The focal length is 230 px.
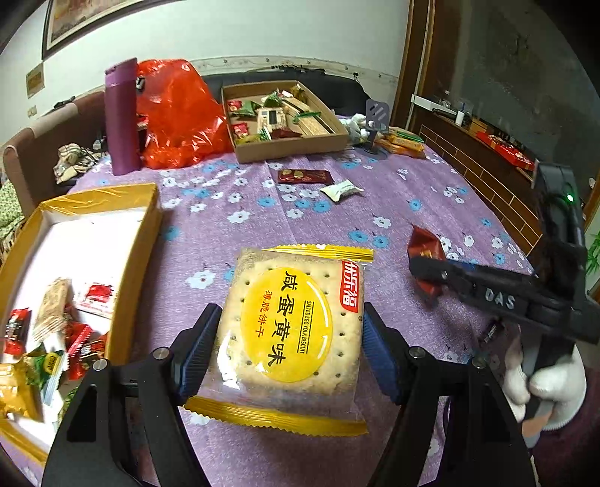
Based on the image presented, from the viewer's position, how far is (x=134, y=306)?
15.8cm

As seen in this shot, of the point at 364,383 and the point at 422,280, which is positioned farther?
the point at 422,280

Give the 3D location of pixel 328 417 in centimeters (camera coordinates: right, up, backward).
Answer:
(1.7, -7.4, -7.9)

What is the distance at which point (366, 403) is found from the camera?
5.34 inches

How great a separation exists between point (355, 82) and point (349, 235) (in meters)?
1.589

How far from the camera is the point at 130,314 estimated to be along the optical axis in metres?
0.150

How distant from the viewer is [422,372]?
62mm

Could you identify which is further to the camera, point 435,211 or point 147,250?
point 435,211

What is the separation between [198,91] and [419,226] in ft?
1.386

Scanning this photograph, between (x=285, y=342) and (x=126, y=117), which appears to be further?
(x=126, y=117)

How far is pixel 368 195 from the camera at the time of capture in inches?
13.21

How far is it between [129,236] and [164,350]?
218mm

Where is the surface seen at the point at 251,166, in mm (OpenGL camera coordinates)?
(-61, 129, -360)

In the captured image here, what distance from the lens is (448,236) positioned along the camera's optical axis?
27.8cm

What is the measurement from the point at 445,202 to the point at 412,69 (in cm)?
153.0

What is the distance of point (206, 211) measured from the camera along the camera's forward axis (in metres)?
0.279

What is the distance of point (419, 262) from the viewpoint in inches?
6.90

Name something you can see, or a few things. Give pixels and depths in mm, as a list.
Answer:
- yellow box [143, 240]: 193 mm
- yellow egg-yolk biscuit packet [293, 322]: 101 mm
- red plastic bag [176, 116]: 323 mm
- purple flowered tablecloth [413, 180]: 386 mm
- purple bottle [122, 116]: 277 mm
